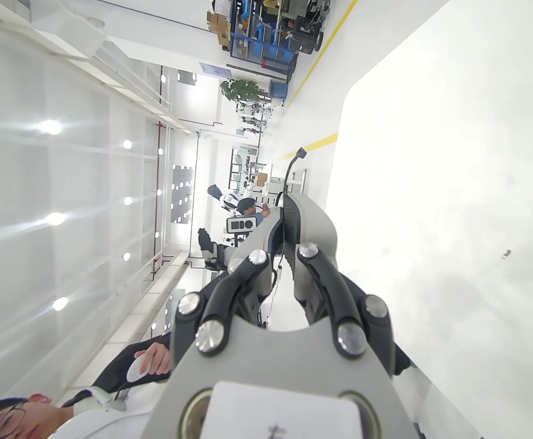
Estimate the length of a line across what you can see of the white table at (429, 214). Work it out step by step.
Real span ≈ 59.8 cm
Edges: (429, 18), (429, 378)
Apparent span = 378 - 18 = 360 px
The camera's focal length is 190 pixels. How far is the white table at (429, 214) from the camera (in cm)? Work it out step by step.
Depth = focal length × real span / apparent span = 190 × 59.8 / 360 = 31.6 cm
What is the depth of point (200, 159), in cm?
661.0
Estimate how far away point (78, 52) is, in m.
3.28
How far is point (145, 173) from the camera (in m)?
5.61
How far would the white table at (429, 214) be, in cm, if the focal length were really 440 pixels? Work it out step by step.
Depth = focal length × real span / apparent span = 440 × 59.8 / 360 = 73.1 cm
